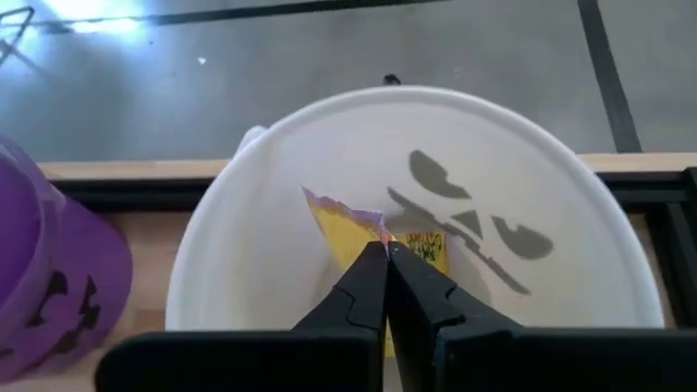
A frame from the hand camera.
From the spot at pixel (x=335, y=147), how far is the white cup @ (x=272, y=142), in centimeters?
2.9 cm

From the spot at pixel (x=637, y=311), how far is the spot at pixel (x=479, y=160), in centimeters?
7.5 cm

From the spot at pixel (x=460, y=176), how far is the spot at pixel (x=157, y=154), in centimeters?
148.8 cm

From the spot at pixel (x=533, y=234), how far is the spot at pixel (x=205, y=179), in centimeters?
21.1 cm

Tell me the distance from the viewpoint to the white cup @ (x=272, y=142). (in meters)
0.138 m

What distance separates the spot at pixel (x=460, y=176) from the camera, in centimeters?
16.6 cm

